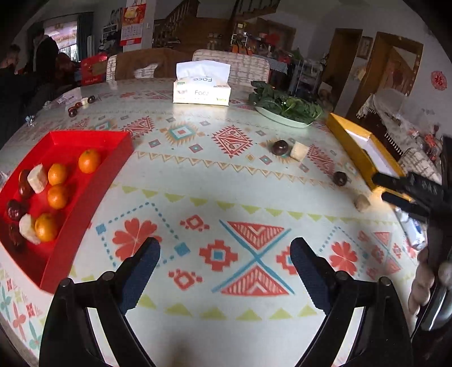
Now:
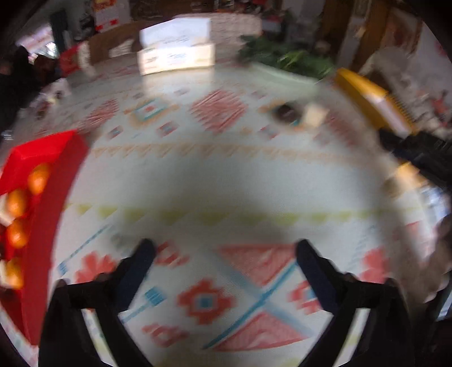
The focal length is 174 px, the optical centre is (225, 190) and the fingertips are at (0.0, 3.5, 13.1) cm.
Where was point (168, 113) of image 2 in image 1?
[195, 137]
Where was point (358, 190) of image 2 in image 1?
[328, 203]
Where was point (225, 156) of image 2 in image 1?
[235, 171]
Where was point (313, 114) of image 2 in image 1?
[299, 150]
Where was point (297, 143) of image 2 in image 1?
[285, 168]
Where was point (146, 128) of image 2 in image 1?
[179, 145]
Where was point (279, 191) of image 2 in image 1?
[270, 196]
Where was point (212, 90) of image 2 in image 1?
[227, 126]
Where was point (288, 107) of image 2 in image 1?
[282, 144]
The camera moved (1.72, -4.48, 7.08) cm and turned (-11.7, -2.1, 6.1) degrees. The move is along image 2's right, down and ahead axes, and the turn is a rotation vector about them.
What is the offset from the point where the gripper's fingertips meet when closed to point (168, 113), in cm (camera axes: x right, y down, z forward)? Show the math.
Match in image 1: (195, 137)
Lens distortion: too large to triangulate
Depth by eye ≈ 19.0 cm
Right of the camera ≈ -7.0 cm
Down from the camera ≈ -9.4 cm
From the fingertips = (right, down, depth) - fingertips = (-7.0, -9.4, 19.0) - (0.0, 3.5, 13.1) = (-7.0, -12.9, 5.9) cm
Is that point where the fingertips would close? no
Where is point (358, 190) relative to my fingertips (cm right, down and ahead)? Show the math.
Match in image 1: (328, 203)
Lens distortion: significant, but it mostly cancels in the depth
With the camera's turn undone = (328, 203) rotated by (11.7, 2.1, -6.1) degrees = (337, 155)
Disparity in y = 155 - 190 = -35 px
Pixels from centre = 155 - 190 = -35 px
Depth = (focal length × move down - pixels from centre × move ahead) / disparity = (174 × (-4.48) - (-35) × 7.08) / (-35) = (-779.52 - (-247.8)) / (-35) = -531.72 / (-35) = 15.2 cm
Right of the camera ≈ 14.8 cm
Down from the camera ≈ 0.1 cm
From the fingertips = (right, down, depth) - fingertips = (14.8, 0.1, 15.2) - (0.0, 3.5, 13.1) = (14.8, -3.4, 2.1) cm
Is that point where the fingertips would close? no
